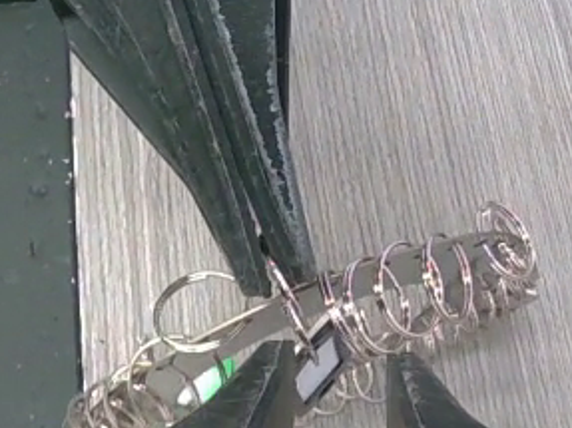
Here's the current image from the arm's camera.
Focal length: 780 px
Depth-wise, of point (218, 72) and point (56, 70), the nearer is point (218, 72).
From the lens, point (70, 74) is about 365 mm away.
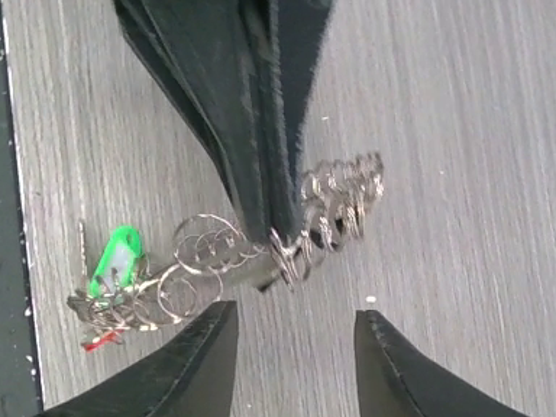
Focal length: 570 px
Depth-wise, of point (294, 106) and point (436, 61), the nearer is point (294, 106).
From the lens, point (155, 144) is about 321 mm away.
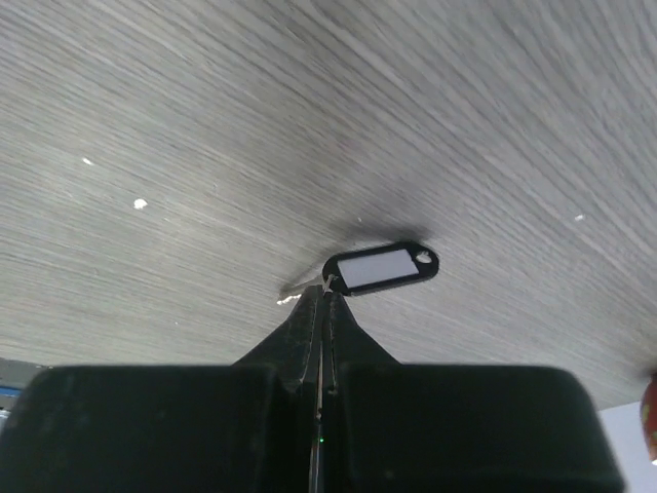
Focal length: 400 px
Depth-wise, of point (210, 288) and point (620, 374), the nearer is point (210, 288).
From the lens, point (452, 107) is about 119 mm away.
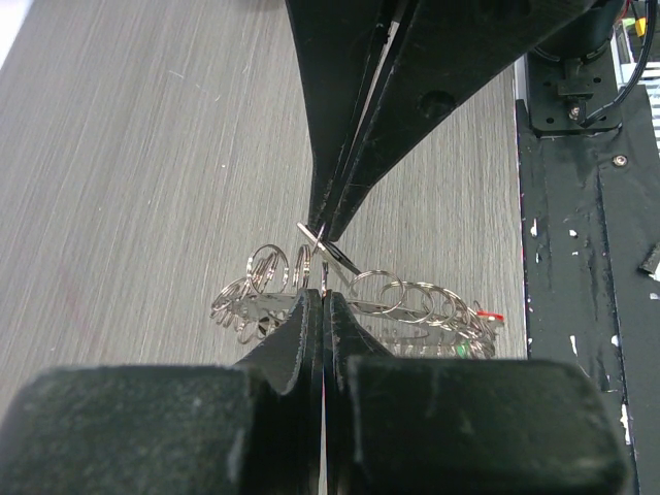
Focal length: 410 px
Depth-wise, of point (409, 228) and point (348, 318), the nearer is point (348, 318).
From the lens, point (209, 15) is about 522 mm away.
